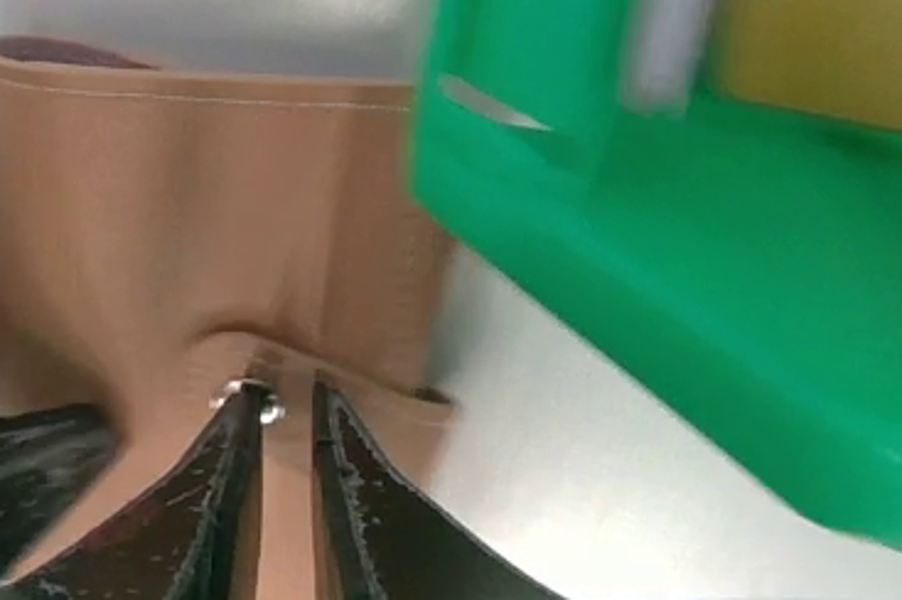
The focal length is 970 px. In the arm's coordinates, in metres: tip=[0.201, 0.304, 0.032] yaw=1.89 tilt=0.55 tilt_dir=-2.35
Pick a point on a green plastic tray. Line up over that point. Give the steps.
Green plastic tray: pixel (861, 306)
Spot straight below the gripper: (297, 393)
Error right in the picture ≈ 0.063 m
Error up in the picture ≈ 0.043 m
Picture right, in the arm's axes = (cos(yaw), sin(yaw)) = (cos(1.89), sin(1.89)) = (-0.314, 0.949)
Picture up, in the arm's axes = (-sin(yaw), cos(yaw)) = (-0.949, -0.314)
Move = error right · picture right + error up · picture up = 0.063 · (-0.314, 0.949) + 0.043 · (-0.949, -0.314) = (-0.061, 0.046) m
Goal = tip + move = (0.201, 0.304) + (-0.061, 0.046) = (0.140, 0.350) m
Distance to move = √((-0.061)² + 0.046²) = 0.076 m
Already lined up (within 0.02 m)? 0.076 ≥ 0.02, so no
